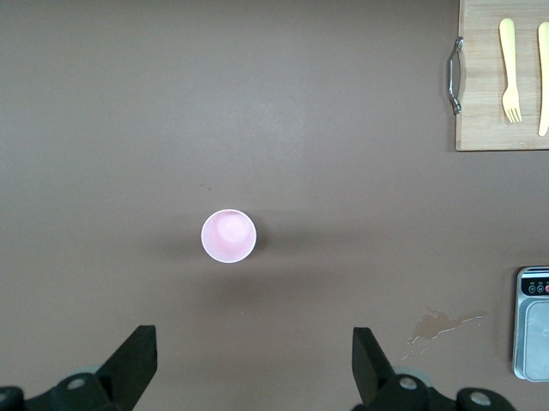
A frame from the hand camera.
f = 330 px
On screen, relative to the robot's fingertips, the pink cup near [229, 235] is higher.
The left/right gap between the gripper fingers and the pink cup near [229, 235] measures 6.8 centimeters left.
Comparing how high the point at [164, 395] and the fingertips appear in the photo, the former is lower.
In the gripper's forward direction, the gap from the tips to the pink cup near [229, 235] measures 37.6 centimeters.
